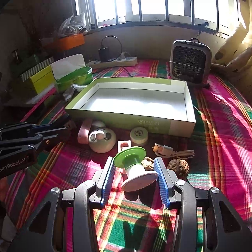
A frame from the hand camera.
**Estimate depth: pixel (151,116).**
~0.170 metres

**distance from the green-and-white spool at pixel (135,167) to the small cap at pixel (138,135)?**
~0.082 metres

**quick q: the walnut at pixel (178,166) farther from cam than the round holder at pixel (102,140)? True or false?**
False

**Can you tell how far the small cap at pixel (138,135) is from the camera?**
~0.174 metres

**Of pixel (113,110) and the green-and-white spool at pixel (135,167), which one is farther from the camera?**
Pixel (113,110)

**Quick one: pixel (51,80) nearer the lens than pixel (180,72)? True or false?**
False

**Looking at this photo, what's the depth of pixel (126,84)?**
~0.302 metres

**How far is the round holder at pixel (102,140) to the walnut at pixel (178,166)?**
~0.113 metres

